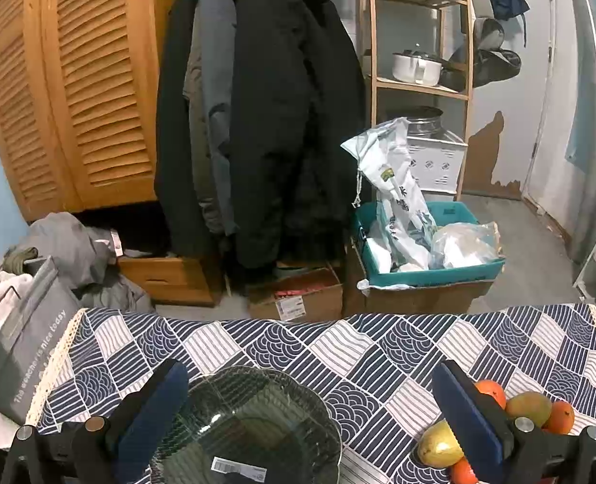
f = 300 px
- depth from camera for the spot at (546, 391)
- Roughly 31.7 centimeters
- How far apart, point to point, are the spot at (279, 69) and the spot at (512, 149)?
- Roughly 169.2 centimeters
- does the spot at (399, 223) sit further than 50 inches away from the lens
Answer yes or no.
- No
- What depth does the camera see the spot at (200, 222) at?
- Roughly 67.5 centimeters
